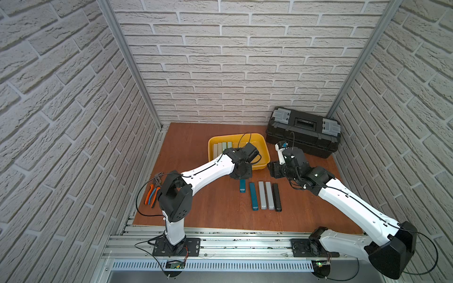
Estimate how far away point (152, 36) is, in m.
0.819
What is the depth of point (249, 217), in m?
0.841
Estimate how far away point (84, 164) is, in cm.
62.9
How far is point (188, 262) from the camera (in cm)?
72.2
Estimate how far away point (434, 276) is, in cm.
57.3
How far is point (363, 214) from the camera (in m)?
0.440
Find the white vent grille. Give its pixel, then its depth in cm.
(298, 266), 71.9 cm
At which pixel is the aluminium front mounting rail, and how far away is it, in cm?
(135, 244), 65.8 cm
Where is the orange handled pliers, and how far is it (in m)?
(152, 186), 0.919 m
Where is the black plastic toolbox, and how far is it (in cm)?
(313, 135), 96.4 cm
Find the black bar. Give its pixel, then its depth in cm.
(278, 206), 85.8 cm
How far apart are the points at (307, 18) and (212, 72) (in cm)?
51.5
